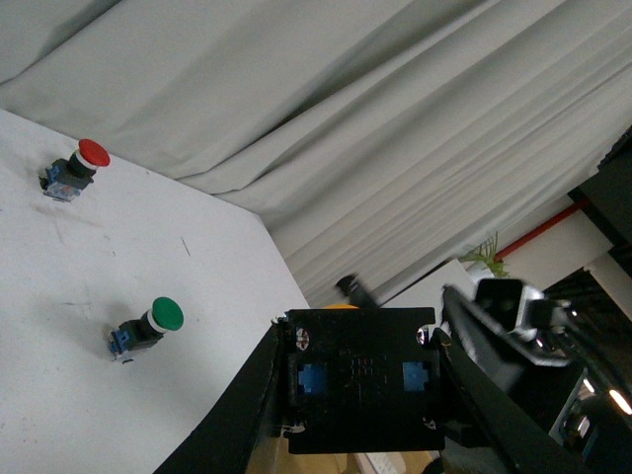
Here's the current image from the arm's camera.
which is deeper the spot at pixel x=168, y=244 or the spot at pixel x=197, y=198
spot at pixel x=197, y=198
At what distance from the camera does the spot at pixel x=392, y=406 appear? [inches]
3.2
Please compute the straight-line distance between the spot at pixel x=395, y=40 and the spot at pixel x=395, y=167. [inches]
13.4
